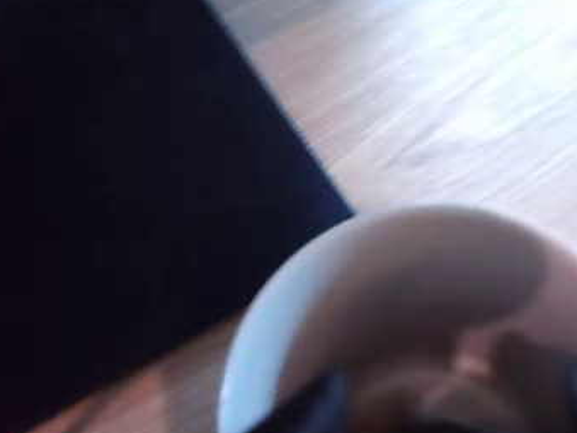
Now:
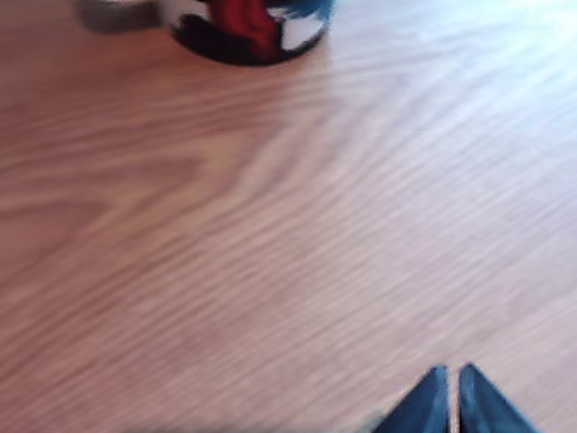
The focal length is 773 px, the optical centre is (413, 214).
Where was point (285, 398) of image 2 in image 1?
out of view
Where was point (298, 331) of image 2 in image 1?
out of view
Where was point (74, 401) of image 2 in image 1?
out of view
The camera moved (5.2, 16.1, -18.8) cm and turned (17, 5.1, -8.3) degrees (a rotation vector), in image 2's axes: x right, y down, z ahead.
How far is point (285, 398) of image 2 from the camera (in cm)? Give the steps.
Match in image 1: out of view, so can't triangulate
Estimated depth ≈ 27.6 cm
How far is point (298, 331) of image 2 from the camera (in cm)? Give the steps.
Match in image 1: out of view, so can't triangulate
Estimated depth ≈ 29.7 cm
